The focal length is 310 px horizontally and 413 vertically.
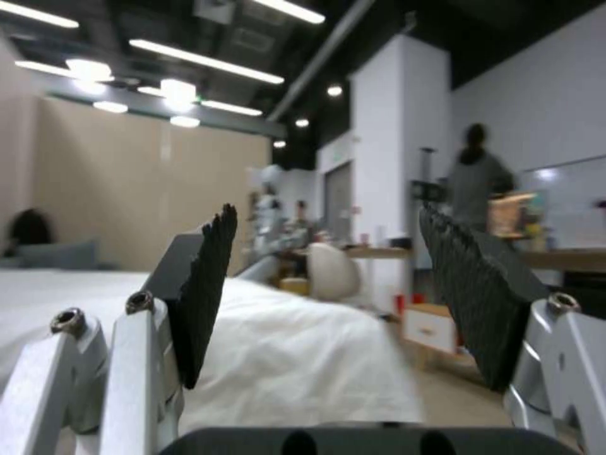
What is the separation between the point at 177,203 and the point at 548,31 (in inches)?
205.58

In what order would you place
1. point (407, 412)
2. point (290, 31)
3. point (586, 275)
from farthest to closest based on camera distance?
point (290, 31), point (586, 275), point (407, 412)

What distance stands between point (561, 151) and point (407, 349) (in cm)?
318.1

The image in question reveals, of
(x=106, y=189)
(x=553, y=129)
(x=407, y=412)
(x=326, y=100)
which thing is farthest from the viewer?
(x=326, y=100)

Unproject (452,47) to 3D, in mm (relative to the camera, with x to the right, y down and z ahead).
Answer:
(2472, -2270, 5052)

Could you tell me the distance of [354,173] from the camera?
5.141 metres

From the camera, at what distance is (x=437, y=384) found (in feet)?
6.722

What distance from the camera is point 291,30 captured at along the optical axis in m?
5.162

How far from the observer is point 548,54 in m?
4.226

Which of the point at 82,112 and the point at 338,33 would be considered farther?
the point at 338,33

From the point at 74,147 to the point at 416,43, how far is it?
4.504 meters

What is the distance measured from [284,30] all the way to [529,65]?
376.2 centimetres

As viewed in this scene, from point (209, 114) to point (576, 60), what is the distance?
237.19 inches

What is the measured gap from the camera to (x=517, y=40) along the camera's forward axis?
455.2 cm

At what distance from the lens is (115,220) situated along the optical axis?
3347 millimetres

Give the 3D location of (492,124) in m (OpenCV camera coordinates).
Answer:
(3.001, -1.255, 4.841)

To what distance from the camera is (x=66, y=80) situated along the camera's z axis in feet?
16.656

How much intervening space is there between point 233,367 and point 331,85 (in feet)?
20.318

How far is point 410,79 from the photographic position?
433.4 centimetres

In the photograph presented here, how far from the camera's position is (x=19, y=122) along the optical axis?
3.076m

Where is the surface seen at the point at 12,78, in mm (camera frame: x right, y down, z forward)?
(-2838, -1107, 2973)

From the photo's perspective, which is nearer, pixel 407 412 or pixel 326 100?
pixel 407 412

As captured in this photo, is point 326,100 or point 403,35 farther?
point 326,100
